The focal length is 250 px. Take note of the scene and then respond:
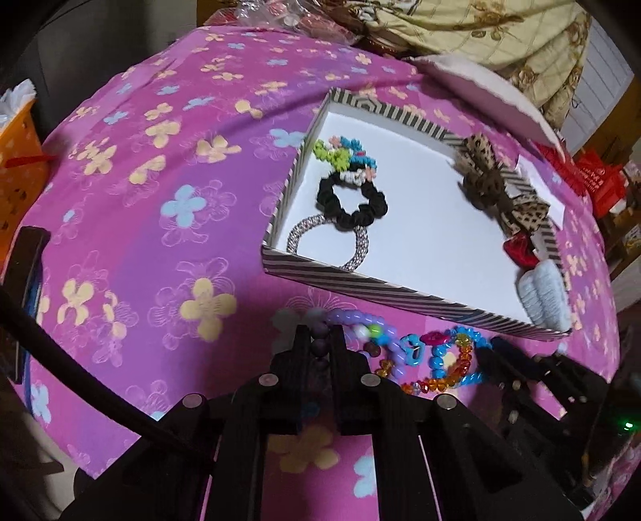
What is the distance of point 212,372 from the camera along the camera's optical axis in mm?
133

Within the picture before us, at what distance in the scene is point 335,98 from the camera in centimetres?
24.3

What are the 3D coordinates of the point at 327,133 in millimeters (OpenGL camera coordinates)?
(7, 147, -239)

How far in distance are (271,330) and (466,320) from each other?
14.4cm

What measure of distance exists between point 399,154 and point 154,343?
0.292 metres

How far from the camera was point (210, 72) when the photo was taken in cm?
28.0

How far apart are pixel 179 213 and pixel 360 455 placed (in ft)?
0.728

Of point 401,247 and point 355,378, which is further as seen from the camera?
point 401,247

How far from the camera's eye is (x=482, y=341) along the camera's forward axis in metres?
0.169

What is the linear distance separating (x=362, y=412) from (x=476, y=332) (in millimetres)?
157

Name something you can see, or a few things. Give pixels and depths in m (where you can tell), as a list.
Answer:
- black scrunchie (353,202)
- flower bracelet (341,154)
- silver hair tie (329,241)
- purple bead bracelet (361,319)
- pink flowered cloth (160,200): 0.170 m
- striped box (401,291): 0.142 m

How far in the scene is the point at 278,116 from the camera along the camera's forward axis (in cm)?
23.9

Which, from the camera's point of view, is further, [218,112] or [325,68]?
[325,68]

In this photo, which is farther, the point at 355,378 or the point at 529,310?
the point at 529,310

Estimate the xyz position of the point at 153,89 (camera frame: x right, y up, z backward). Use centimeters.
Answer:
(-26.8, 28.7, -24.4)

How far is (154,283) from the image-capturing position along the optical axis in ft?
0.477

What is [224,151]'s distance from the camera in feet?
0.668

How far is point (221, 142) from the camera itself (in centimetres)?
20.7
